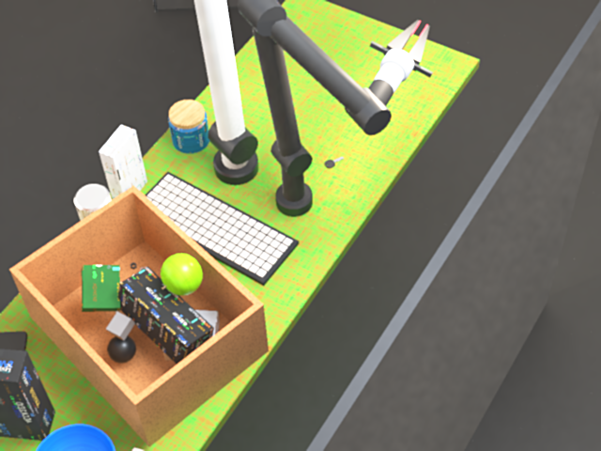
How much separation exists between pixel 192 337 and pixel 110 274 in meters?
0.230

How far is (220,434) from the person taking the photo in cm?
292.5

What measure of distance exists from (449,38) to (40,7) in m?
1.557

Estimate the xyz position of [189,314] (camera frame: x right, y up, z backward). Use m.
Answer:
(-0.212, -0.169, -2.009)

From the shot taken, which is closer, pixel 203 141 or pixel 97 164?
pixel 203 141

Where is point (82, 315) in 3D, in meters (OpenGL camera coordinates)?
(-0.447, -0.184, -2.156)

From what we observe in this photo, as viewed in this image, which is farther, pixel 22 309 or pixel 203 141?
pixel 203 141

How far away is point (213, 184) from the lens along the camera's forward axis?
2.358 meters

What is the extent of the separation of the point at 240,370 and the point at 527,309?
3.444 feet

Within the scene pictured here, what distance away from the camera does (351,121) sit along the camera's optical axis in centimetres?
245.9

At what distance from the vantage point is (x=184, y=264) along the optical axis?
1.989m

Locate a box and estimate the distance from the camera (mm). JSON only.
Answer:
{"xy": [123, 162], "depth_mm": 2236}

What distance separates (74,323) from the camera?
84.41 inches

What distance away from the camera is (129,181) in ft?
7.517

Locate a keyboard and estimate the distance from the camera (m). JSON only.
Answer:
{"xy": [223, 228], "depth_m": 2.263}

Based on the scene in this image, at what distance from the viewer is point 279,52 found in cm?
191.4

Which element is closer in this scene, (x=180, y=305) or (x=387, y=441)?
(x=387, y=441)

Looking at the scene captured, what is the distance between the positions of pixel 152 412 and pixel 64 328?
0.227 m

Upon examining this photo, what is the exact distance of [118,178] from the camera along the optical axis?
2.243 metres
